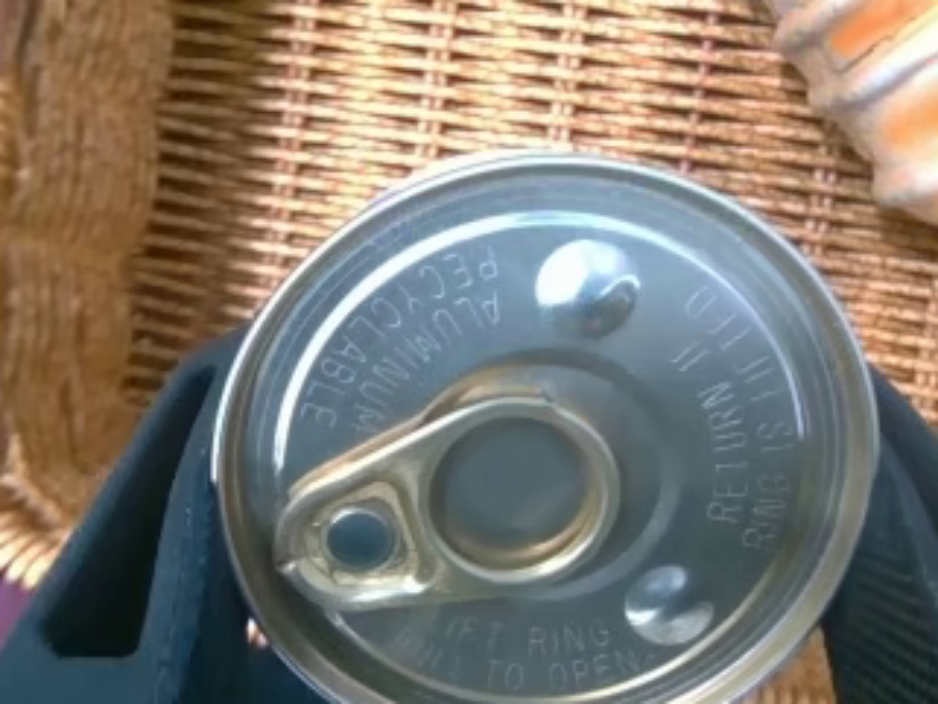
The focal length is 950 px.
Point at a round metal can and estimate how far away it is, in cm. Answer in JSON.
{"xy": [547, 445], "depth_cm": 10.0}
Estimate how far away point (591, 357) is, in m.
0.098
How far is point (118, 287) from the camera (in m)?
0.204
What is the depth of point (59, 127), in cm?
17.2
